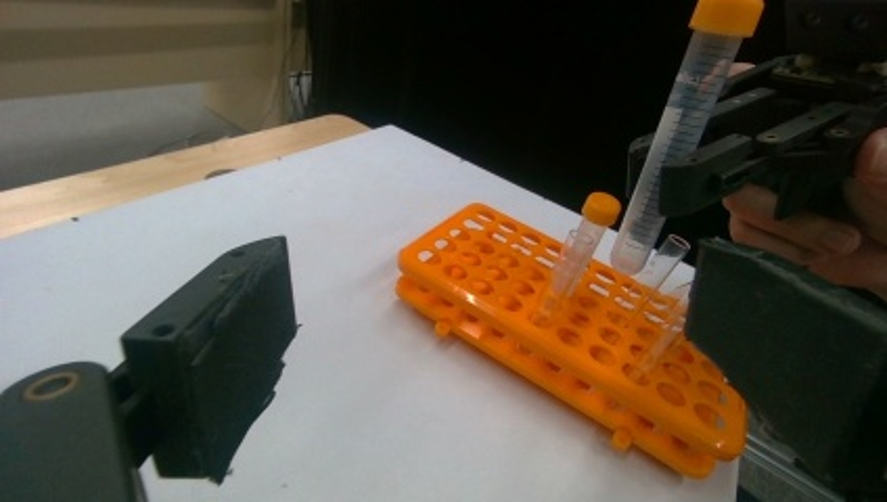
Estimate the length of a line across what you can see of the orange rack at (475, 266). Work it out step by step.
Real span ≈ 23.9 cm
Edges: (426, 236), (744, 441)
Span in pixels = √((744 - 426)² + (441 - 236)²) = 378 px
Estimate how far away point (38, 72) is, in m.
1.216
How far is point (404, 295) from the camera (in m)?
0.340
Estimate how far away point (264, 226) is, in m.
0.402
